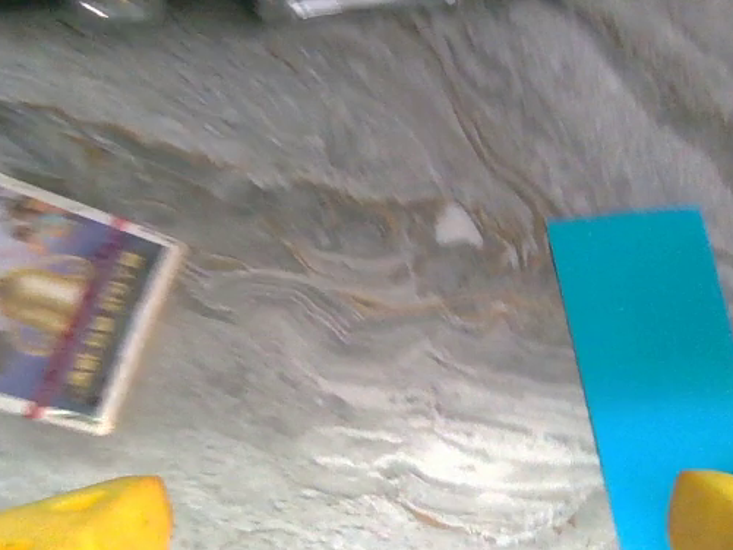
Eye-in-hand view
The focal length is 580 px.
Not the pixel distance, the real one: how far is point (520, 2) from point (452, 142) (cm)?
9.0 centimetres

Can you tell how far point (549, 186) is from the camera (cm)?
25.6 centimetres

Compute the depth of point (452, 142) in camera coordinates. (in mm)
243 millimetres

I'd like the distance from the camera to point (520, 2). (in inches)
10.8 inches

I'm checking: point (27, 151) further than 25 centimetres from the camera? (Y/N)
N

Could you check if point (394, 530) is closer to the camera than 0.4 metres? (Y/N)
Y

